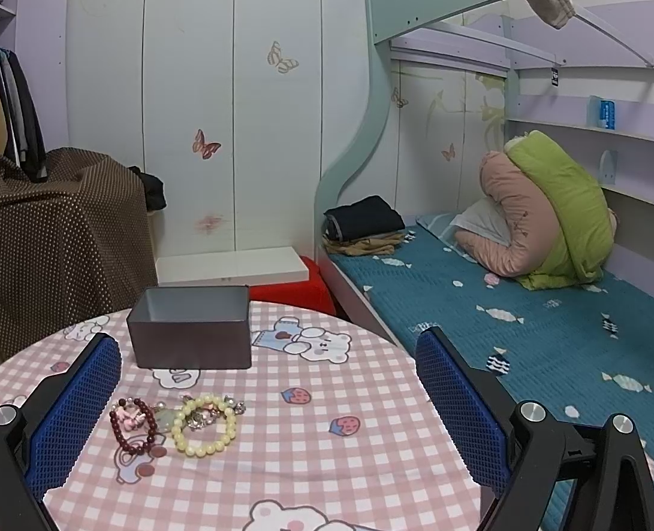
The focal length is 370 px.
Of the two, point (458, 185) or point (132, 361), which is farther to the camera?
point (458, 185)

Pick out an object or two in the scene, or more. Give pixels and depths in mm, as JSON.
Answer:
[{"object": "bed", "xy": [569, 333], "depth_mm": 992}, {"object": "round counter", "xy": [330, 464], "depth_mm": 302}, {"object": "grey tin box", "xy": [192, 328], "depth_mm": 394}]

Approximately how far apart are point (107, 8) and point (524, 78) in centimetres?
221.3

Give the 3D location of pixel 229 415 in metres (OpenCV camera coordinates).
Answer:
(-0.092, 0.152, 0.341)

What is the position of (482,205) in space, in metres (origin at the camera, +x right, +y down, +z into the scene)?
(0.706, -0.253, 1.548)

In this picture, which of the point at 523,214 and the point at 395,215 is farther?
the point at 395,215

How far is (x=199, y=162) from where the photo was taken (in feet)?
5.00

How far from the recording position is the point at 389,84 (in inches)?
63.47

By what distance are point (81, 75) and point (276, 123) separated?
0.93 meters

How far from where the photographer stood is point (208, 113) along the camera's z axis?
145.5 centimetres

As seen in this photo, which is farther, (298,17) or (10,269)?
(298,17)

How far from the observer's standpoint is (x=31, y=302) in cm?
78.7

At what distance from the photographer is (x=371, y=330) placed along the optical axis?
1201 mm

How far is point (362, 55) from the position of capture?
61.07 inches

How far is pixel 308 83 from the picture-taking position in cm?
153.3

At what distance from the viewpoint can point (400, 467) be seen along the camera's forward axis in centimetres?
29.8

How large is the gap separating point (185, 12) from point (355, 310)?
1.44 meters

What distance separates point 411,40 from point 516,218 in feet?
3.20
